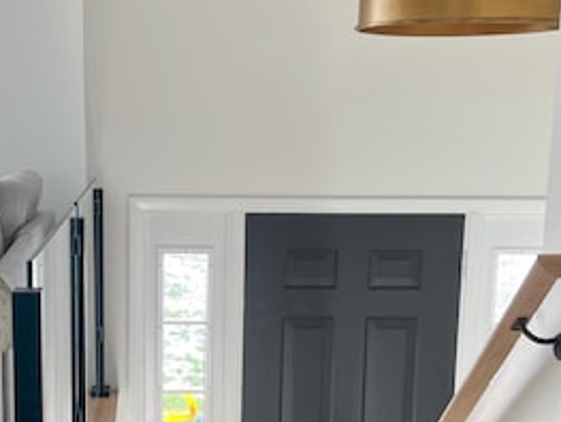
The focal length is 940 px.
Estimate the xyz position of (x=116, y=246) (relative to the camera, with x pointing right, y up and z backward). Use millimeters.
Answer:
(-663, -141, -3730)

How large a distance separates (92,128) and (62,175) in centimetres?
62

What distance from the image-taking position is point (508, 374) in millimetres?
2175

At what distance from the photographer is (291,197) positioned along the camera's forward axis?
12.5 feet

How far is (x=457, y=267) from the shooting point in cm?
394

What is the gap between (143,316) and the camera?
148 inches

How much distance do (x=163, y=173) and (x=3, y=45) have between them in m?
1.06

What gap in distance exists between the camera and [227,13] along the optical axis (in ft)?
12.2

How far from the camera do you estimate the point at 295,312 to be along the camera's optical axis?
3.87 metres

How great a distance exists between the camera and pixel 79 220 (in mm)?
3089

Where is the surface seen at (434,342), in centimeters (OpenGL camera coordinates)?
(63, -55, -395)

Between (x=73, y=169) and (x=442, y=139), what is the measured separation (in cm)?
164

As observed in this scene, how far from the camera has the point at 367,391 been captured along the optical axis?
3938mm

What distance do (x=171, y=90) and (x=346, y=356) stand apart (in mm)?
1308

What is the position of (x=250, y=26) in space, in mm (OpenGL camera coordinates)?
(-123, 720, -3748)

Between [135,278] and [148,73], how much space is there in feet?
2.68

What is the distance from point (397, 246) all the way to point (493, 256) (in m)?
0.39

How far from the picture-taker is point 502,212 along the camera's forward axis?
12.9 ft
